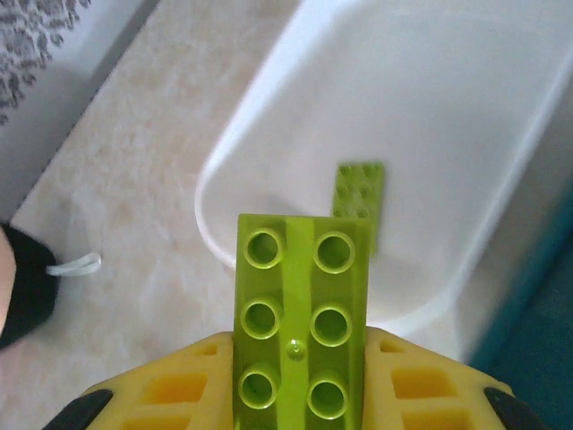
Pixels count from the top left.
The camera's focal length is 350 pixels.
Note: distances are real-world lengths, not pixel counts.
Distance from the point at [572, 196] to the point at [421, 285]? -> around 9.5 centimeters
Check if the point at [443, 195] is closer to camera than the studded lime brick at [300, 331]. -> no
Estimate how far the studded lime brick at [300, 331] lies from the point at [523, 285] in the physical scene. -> around 16.8 centimeters
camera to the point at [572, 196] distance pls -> around 19.2 centimeters
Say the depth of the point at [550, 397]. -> around 17.2 centimeters
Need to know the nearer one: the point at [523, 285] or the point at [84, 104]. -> the point at [523, 285]
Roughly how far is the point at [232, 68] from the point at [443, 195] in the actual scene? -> around 23.7 centimeters
